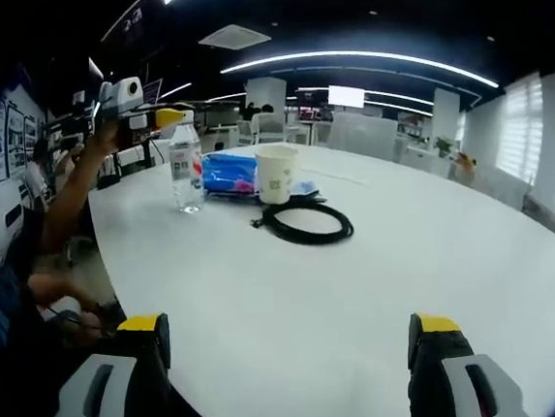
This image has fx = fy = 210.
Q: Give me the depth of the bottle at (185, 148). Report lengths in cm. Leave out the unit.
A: 29.8
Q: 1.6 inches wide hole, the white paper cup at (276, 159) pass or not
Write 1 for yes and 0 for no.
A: 0
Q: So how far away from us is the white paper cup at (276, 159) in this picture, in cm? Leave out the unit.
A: 29.1
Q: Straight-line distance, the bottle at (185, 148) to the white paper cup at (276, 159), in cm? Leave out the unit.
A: 15.6
